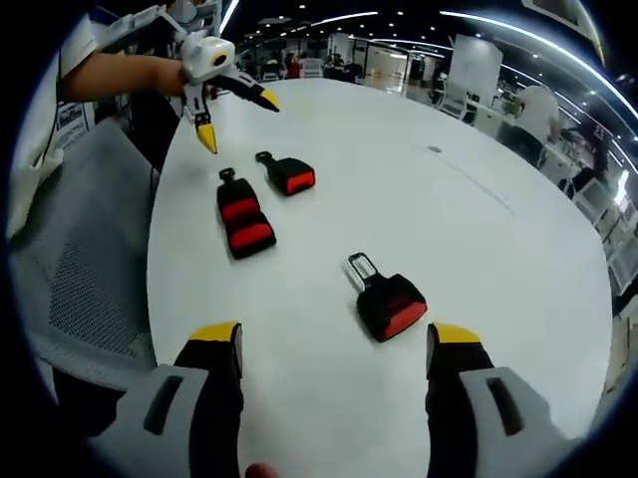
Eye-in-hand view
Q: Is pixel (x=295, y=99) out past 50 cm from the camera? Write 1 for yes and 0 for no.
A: 1
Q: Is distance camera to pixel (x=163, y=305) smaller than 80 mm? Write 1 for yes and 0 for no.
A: 0
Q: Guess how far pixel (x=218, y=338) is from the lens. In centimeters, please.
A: 7.2 cm
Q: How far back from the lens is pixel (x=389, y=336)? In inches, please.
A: 6.3 in
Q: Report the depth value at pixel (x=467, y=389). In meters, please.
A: 0.040 m
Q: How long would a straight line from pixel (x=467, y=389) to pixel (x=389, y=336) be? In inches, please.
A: 5.0 in
